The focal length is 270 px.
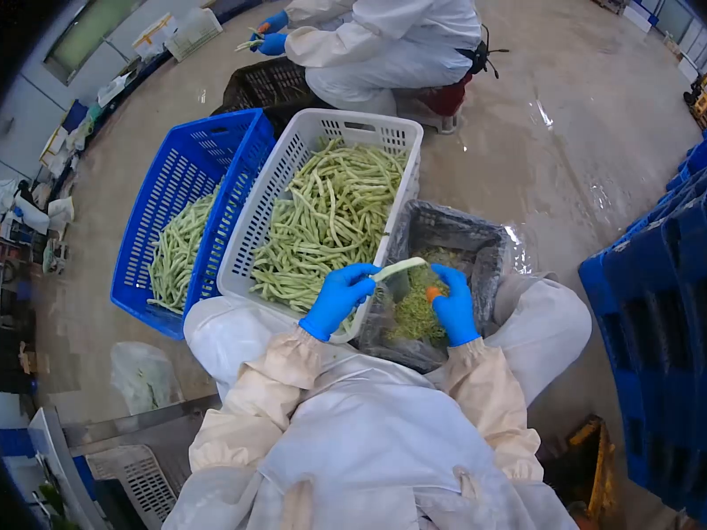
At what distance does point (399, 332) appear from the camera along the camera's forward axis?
2.425 feet

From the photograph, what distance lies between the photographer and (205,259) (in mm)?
573

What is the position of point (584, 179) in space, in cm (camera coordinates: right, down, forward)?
(82.0, -33.3, 68.0)

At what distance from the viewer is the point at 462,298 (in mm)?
404

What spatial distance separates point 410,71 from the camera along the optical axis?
58.2 centimetres

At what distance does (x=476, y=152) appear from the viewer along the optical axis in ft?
2.746

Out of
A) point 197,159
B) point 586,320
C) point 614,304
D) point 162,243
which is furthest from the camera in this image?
point 197,159

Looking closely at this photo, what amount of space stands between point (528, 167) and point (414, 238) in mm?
518

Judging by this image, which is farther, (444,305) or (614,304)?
(614,304)

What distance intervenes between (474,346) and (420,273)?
42.9cm

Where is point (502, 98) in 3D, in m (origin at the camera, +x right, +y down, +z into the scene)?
(0.589, -0.707, 0.844)

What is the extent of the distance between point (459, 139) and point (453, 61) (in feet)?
1.073

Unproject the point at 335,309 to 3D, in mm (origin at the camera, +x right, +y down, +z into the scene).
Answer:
(-26, 63, 385)

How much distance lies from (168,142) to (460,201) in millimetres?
1053

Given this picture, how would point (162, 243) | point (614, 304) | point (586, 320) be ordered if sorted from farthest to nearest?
point (162, 243) > point (614, 304) > point (586, 320)

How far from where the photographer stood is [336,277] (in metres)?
0.406

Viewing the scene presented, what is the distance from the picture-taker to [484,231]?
0.631 meters

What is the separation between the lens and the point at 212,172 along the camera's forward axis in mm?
975

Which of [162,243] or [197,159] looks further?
[197,159]

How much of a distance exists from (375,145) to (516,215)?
1.673 feet

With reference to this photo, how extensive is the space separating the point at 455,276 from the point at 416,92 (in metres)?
0.677

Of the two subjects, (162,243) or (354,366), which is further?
(162,243)

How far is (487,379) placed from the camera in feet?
1.113
